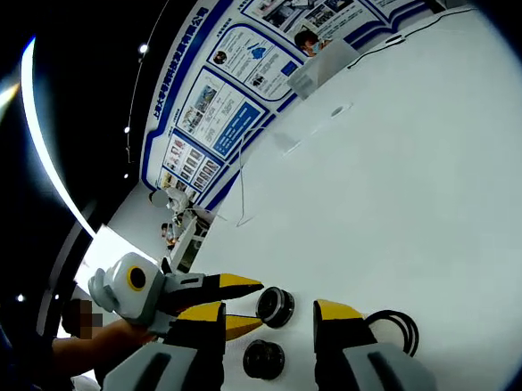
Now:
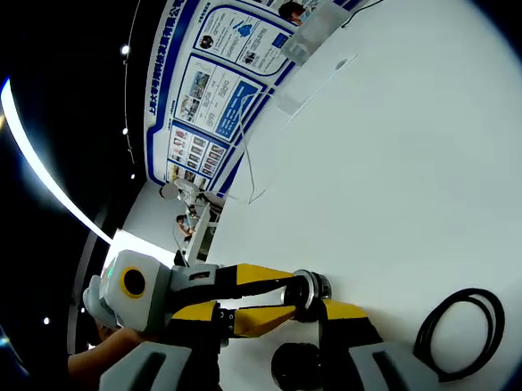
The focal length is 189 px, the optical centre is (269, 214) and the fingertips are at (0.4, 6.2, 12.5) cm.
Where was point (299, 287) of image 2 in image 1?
[270, 299]
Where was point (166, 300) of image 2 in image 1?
[159, 298]
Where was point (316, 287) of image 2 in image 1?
[283, 300]
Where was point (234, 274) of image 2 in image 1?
[217, 281]
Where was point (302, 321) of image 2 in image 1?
[271, 327]
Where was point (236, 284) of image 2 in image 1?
[219, 287]
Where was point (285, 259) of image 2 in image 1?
[259, 272]
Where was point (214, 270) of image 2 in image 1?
[202, 277]
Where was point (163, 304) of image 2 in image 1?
[156, 301]
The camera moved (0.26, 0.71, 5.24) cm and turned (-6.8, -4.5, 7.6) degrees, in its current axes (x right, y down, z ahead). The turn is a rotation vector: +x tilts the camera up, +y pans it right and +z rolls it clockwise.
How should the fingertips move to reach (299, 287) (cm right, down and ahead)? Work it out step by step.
In image 1: (270, 299)
Lens distortion: too large to triangulate
Estimated depth ≈ 13.3 cm
Right of the camera ≈ 2.2 cm
Down from the camera ≈ 5.5 cm
Offset = (right, down, depth) - fingertips = (2.2, 5.5, 13.3) - (0.4, 6.2, 12.5) = (1.8, -0.7, 0.8) cm
If I closed now, would that point be between the fingertips? maybe
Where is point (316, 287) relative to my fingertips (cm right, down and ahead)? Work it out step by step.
In image 1: (283, 300)
Lens distortion: too large to triangulate
Estimated depth ≈ 12.3 cm
Right of the camera ≈ 3.3 cm
Down from the camera ≈ 5.2 cm
Offset = (right, down, depth) - fingertips = (3.3, 5.2, 12.3) - (0.4, 6.2, 12.5) = (2.9, -1.0, -0.2) cm
If I closed now, would that point be between the fingertips? maybe
